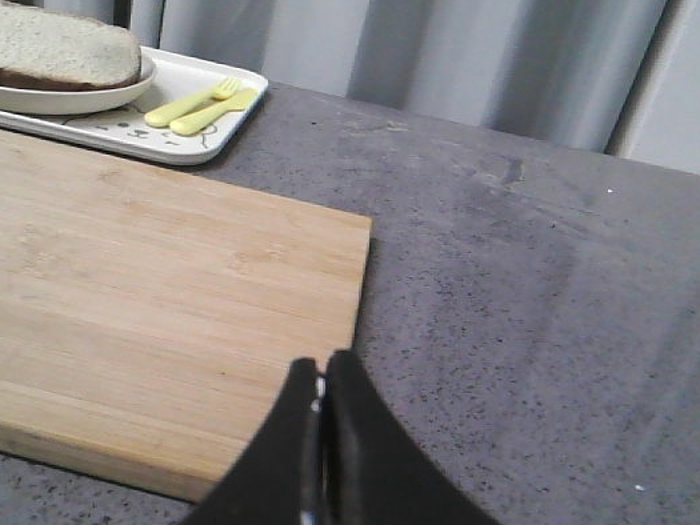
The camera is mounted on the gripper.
Question: Which is the closer of the two, the spot at pixel (60, 415) or the spot at pixel (435, 152)?
Answer: The closer one is the spot at pixel (60, 415).

Question: Can you measure the spot at pixel (543, 292) to the spot at pixel (10, 501)? Roughly is fine.
Answer: Just about 33 cm.

Question: Is the spot at pixel (543, 292) out past 20 cm from the camera?
Answer: Yes.

